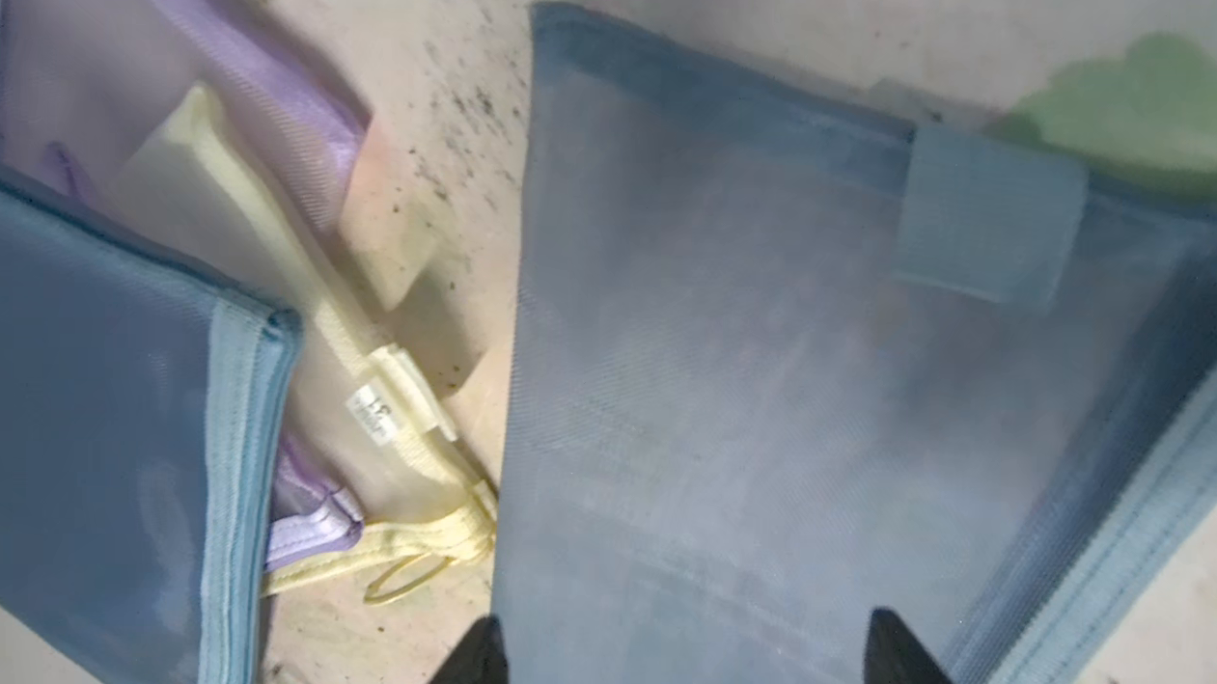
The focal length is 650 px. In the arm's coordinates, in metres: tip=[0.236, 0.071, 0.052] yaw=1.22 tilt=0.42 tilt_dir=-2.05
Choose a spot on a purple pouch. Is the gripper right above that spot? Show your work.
Purple pouch: at (97, 28)
Going straight down, the gripper lands at: (761, 452)
Gap right in the picture ≈ -0.175 m
Gap up in the picture ≈ 0.070 m
Picture right, in the arm's axes = (cos(yaw), sin(yaw)) = (cos(1.22), sin(1.22)) = (0.344, 0.939)
Picture up, in the arm's axes = (-sin(yaw), cos(yaw)) = (-0.939, 0.344)
Move = gap right × picture right + gap up × picture up = -0.175 × (0.344, 0.939) + 0.070 × (-0.939, 0.344) = (-0.126, -0.140) m
New position = tip + move = (0.236, 0.071) + (-0.126, -0.140) = (0.110, -0.069) m
Distance to move = √((-0.126)² + (-0.140)²) = 0.188 m
Lined up (within 0.02 m)? 0.188 ≥ 0.02, so no
